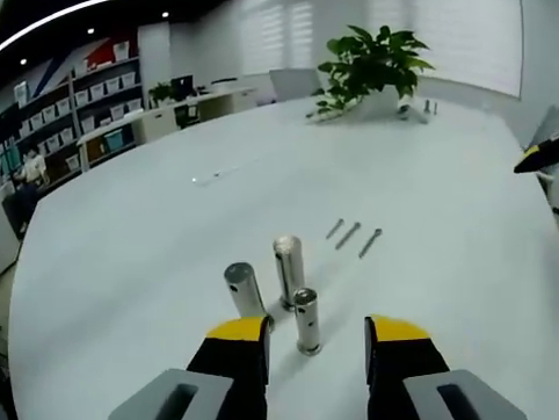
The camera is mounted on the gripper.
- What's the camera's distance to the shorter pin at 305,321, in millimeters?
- 133 mm
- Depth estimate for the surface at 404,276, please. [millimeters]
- 203 mm
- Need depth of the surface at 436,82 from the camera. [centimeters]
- 175.8 cm
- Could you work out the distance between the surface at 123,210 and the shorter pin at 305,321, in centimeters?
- 39.4 cm
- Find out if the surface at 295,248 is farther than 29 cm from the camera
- no
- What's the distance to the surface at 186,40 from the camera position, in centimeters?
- 436.0 cm
